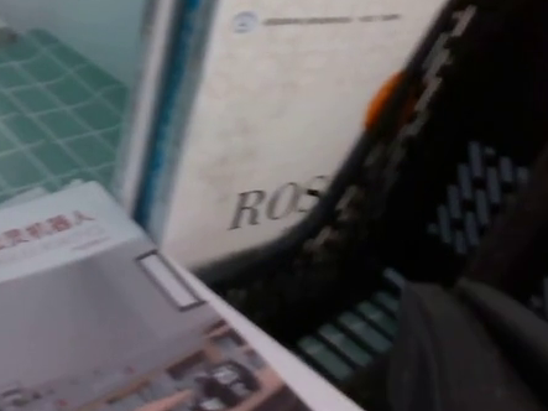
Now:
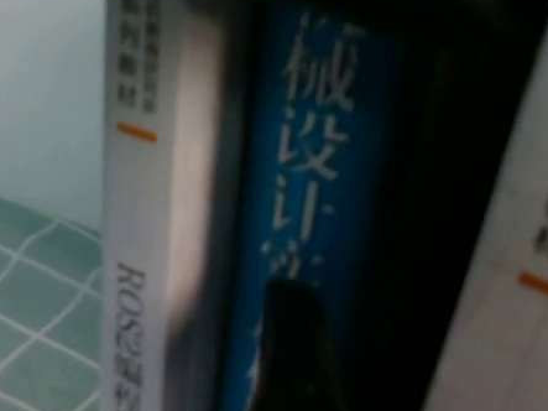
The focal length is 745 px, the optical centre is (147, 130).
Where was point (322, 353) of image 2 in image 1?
on the gripper
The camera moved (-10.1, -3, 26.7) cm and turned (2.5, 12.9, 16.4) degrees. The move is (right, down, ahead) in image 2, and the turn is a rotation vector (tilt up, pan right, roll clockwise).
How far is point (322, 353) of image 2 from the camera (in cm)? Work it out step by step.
In image 1: it moves with the camera, so can't triangulate
Estimated depth: about 8.9 cm
